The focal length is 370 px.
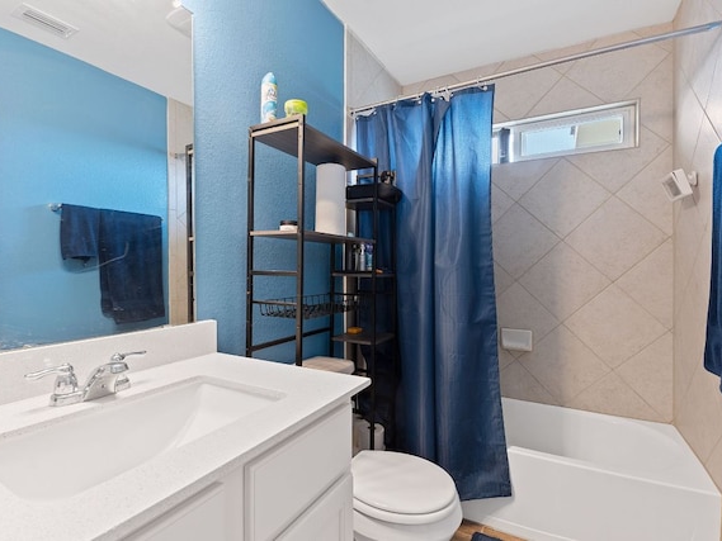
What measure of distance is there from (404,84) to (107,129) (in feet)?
6.93

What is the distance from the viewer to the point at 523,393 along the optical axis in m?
2.24

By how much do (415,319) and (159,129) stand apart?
51.1 inches

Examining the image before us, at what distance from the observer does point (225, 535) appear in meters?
0.56

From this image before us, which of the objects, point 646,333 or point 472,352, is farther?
point 646,333

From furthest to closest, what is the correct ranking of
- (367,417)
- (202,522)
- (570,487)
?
(367,417), (570,487), (202,522)

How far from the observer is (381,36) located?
6.53 ft

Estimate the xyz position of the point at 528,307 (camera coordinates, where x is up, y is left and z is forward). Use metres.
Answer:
(-0.22, -1.00, 2.23)

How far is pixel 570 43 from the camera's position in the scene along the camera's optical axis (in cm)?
211

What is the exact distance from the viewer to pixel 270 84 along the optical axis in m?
1.26

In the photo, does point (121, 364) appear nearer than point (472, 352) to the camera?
Yes

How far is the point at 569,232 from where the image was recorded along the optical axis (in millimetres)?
2138

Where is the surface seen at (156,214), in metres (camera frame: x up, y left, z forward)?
(0.16, 0.60, 1.05)

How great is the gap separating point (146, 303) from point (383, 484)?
98cm

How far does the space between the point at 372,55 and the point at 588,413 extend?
2.38 meters

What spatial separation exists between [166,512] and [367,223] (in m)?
1.59

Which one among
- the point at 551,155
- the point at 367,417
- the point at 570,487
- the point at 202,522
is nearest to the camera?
the point at 202,522

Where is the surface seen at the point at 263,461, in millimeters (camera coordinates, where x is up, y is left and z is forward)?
(-331, 170, 627)

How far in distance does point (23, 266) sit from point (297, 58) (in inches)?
52.1

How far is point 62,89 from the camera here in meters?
0.82

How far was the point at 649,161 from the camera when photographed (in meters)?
1.97

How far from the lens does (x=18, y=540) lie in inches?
14.2

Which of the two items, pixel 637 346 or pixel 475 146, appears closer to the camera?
pixel 475 146
